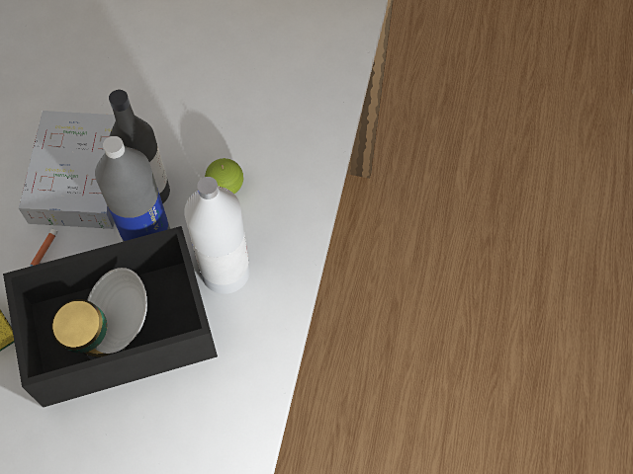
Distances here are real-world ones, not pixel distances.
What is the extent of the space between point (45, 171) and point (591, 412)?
1.471 meters

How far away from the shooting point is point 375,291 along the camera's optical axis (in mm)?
2363

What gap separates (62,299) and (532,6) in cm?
192.3

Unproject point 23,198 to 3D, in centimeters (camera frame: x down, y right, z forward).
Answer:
(-6.8, -52.4, 155.2)

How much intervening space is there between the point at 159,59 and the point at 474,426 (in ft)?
3.901

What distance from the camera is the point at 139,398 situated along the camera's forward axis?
1.455 meters

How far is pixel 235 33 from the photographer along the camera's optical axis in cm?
180.0

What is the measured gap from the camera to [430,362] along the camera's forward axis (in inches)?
89.56

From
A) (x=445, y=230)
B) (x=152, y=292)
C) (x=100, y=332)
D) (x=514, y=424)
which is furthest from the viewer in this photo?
(x=445, y=230)

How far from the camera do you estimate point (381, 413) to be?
2.214 m

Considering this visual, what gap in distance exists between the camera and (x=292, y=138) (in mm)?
1686

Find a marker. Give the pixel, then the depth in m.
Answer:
(44, 247), 1.564 m

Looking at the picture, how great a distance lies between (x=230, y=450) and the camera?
141.8 cm

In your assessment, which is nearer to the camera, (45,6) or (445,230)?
(45,6)

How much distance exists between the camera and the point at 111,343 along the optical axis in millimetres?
1443

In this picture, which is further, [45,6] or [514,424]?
[514,424]

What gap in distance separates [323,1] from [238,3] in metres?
0.180

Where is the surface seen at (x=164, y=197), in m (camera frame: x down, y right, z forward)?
(-0.072, -0.282, 1.611)
